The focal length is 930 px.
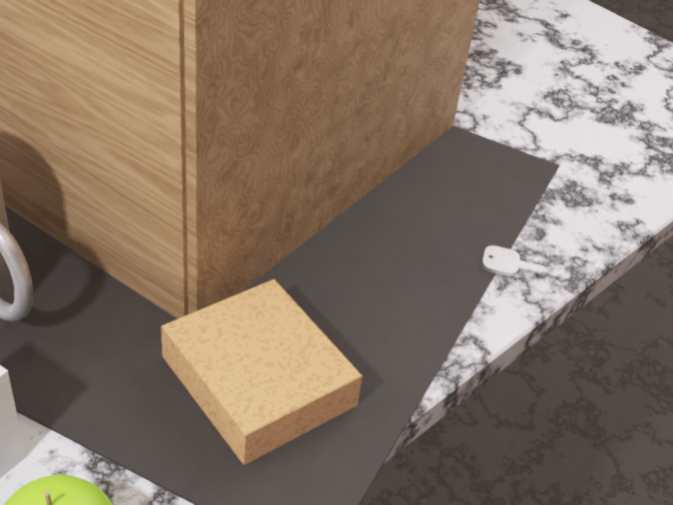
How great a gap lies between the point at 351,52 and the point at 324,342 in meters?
0.187

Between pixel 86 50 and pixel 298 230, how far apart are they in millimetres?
202

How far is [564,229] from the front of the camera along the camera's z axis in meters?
0.720

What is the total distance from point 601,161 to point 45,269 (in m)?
0.461

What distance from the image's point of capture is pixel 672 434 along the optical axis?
1402mm

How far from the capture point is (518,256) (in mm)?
683

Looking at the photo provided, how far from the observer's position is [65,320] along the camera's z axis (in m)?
0.600

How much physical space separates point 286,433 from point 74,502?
0.132 m

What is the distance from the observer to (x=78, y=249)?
643mm

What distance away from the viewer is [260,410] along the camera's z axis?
524mm

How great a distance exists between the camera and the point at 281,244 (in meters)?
0.650

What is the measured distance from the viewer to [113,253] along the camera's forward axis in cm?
61.6

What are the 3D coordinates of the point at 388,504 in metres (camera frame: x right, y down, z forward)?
(0.070, 0.343, 1.267)

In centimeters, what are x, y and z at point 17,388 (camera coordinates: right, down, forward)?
(-18.7, 8.0, 55.7)
